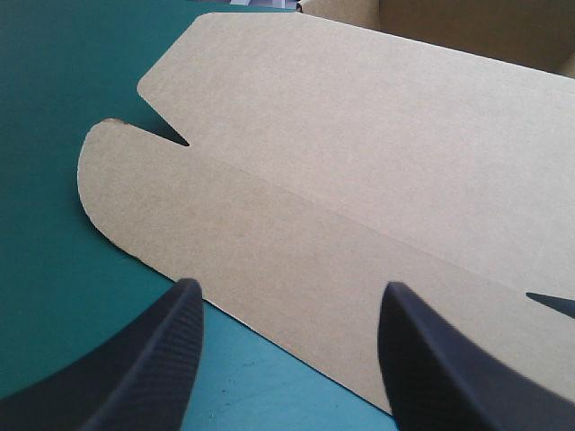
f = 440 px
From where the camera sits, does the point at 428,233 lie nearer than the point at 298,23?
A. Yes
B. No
A.

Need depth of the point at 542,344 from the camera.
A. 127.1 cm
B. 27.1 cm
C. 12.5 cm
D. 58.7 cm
B.

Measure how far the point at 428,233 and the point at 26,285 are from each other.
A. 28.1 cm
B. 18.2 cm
A.

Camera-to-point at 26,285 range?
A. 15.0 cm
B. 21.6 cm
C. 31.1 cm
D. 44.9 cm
C.

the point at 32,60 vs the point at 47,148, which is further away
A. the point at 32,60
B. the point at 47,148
A.

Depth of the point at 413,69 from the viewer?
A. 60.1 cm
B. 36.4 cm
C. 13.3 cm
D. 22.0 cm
B.

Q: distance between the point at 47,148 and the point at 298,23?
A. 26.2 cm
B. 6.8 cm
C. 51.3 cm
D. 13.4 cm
A.

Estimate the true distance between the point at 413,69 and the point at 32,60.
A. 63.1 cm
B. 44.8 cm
B.

